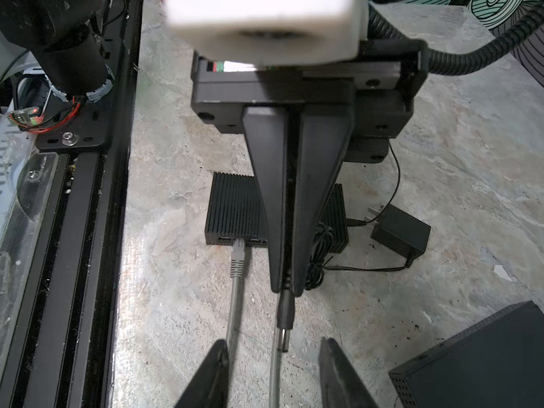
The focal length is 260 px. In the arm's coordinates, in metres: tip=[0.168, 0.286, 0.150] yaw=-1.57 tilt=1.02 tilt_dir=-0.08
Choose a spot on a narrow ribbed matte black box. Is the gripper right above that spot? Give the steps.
Narrow ribbed matte black box: pixel (233, 209)
Spot straight below the gripper: (246, 363)
Offset right in the image ≈ -0.020 m
Offset up in the image ≈ 0.122 m
Image right, in the arm's axes = (cos(yaw), sin(yaw)) = (cos(-1.57), sin(-1.57)) = (0.001, -1.000)
Image up, in the arm's axes = (-sin(yaw), cos(yaw)) = (1.000, 0.001)
Move = offset right × image right + offset up × image up = -0.020 × (0.001, -1.000) + 0.122 × (1.000, 0.001) = (0.122, 0.020) m
Goal = tip + move = (0.168, 0.286) + (0.122, 0.020) = (0.290, 0.306) m
Distance to move = √(0.122² + 0.020²) = 0.124 m
Lined up (within 0.02 m)? 0.124 ≥ 0.02, so no
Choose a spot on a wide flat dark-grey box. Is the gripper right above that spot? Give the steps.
Wide flat dark-grey box: pixel (517, 372)
Spot straight below the gripper: (246, 363)
Offset right in the image ≈ 0.227 m
Offset up in the image ≈ -0.008 m
Image right, in the arm's axes = (cos(yaw), sin(yaw)) = (cos(-1.57), sin(-1.57)) = (0.001, -1.000)
Image up, in the arm's axes = (-sin(yaw), cos(yaw)) = (1.000, 0.001)
Move = offset right × image right + offset up × image up = 0.227 × (0.001, -1.000) + (-0.008) × (1.000, 0.001) = (-0.008, -0.227) m
Goal = tip + move = (0.168, 0.286) + (-0.008, -0.227) = (0.160, 0.059) m
Distance to move = √((-0.008)² + (-0.227)²) = 0.227 m
Lined up (within 0.02 m)? 0.227 ≥ 0.02, so no
